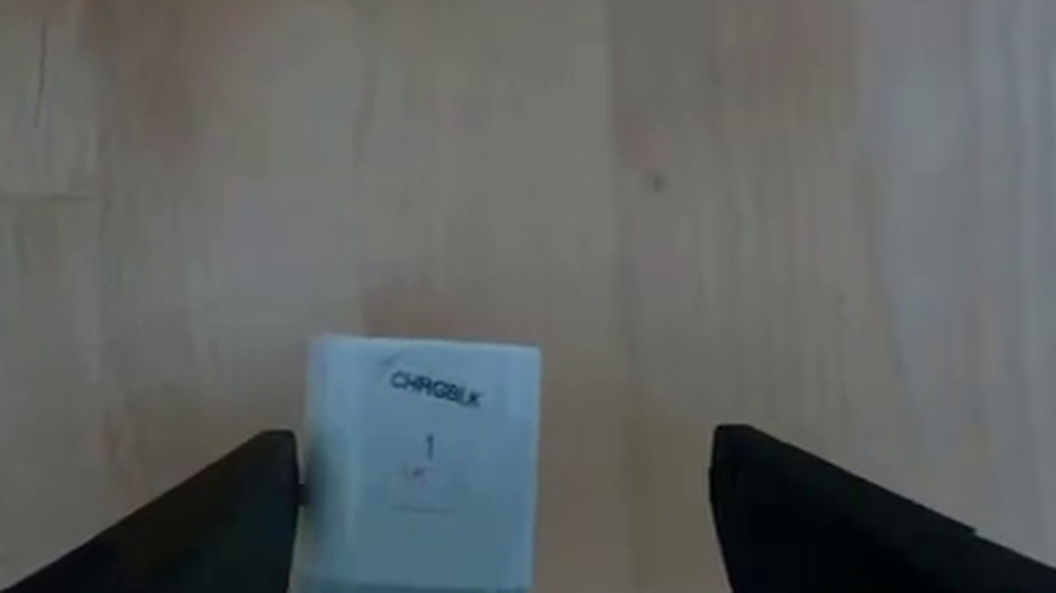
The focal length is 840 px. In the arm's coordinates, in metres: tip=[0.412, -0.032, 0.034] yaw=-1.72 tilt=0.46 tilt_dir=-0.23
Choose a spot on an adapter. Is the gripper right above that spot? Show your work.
Adapter: pixel (420, 487)
Spot straight below the gripper: (502, 449)
Gap right in the picture ≈ -0.011 m
Gap up in the picture ≈ -0.005 m
Picture right, in the arm's axes = (cos(yaw), sin(yaw)) = (cos(-1.72), sin(-1.72)) = (-0.149, -0.989)
Picture up, in the arm's axes = (-sin(yaw), cos(yaw)) = (0.989, -0.149)
Move = gap right · picture right + gap up · picture up = -0.011 · (-0.149, -0.989) + (-0.005) · (0.989, -0.149) = (-0.003, 0.012) m
Target = tip + move = (0.412, -0.032) + (-0.003, 0.012) = (0.409, -0.020) m
Distance to move = √((-0.003)² + 0.012²) = 0.012 m
Lined up (within 0.02 m)? 0.012 < 0.02, so yes
